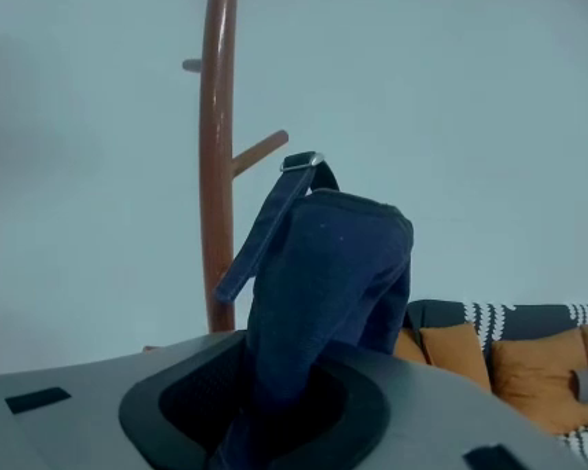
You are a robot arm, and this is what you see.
Q: Report the depth value at the spot at [190, 133]. Tell me briefly.
A: Depth: 621mm.
Q: What's the z-distance of the spot at [209, 77] from the camera? Answer in a sentence.
A: It's about 145mm away.
Q: How far into the scene is the spot at [436, 204], counting from the camera? Tell me briefly.
A: Looks like 564mm.
Q: what's the real distance the spot at [209, 77] to the spot at [333, 153]
Tell me briefly.
A: Estimated: 513mm.
Q: How far back from the lens is the spot at [333, 153]? Answer in a sentence.
A: I'd estimate 607mm.
Q: What distance separates the spot at [346, 118] from the camera? Tell me briefly.
A: Close to 572mm.
Q: The spot at [355, 51] is how far from the camera? Answer in a sentence.
A: The depth is 509mm.
Q: I'd like the distance from the camera to the spot at [164, 252]. Tell me briefly.
A: Looks like 603mm.
